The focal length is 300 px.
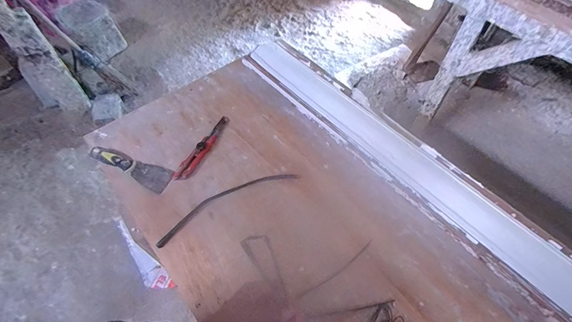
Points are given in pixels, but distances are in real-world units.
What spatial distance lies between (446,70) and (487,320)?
1.17 m

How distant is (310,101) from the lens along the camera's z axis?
0.72 m

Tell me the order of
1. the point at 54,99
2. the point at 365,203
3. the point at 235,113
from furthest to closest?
the point at 54,99 > the point at 235,113 > the point at 365,203

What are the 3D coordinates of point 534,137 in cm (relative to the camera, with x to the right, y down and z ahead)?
(147.6, -14.1, 180.0)

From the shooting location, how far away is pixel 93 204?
4.906 feet

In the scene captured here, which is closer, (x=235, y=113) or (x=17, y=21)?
(x=235, y=113)

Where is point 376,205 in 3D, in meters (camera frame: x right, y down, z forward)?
(0.190, 0.092, 0.635)

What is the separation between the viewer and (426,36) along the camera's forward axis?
180.3cm

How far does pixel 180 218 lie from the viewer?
603 millimetres

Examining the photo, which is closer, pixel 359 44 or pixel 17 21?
pixel 17 21

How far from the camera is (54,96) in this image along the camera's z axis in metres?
1.62

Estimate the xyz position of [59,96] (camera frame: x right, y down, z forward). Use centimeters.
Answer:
(-120.6, -34.4, 161.9)

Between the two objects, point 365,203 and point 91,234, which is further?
point 91,234

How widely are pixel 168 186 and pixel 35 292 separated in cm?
113.6

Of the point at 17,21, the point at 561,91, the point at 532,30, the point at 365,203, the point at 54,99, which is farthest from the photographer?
the point at 561,91

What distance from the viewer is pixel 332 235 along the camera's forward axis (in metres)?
0.60

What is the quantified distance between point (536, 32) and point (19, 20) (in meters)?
1.99

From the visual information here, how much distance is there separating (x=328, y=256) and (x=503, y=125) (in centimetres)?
181.7

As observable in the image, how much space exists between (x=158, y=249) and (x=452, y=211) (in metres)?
0.56

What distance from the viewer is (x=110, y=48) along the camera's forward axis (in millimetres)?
2056

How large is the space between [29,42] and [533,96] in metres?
2.75

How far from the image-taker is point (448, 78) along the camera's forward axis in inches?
54.99

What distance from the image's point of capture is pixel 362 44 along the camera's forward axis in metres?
2.23
